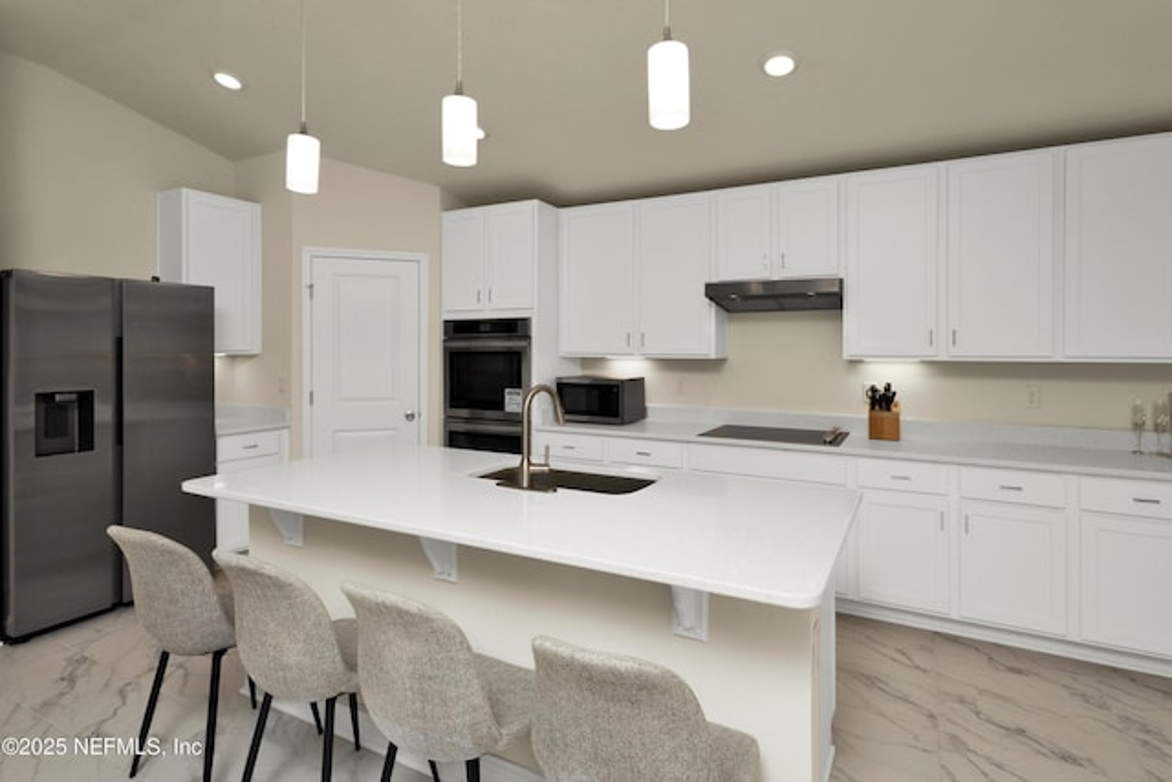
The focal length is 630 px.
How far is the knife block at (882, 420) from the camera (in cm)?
348.4
